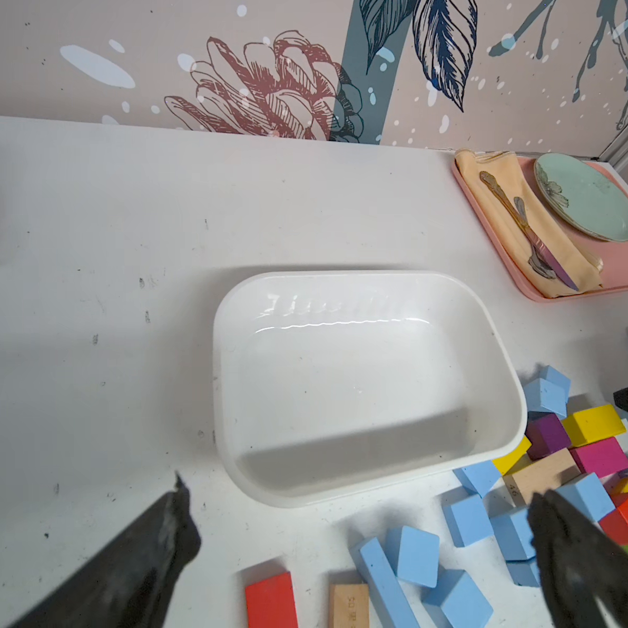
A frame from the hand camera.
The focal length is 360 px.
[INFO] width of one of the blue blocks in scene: 4 cm.
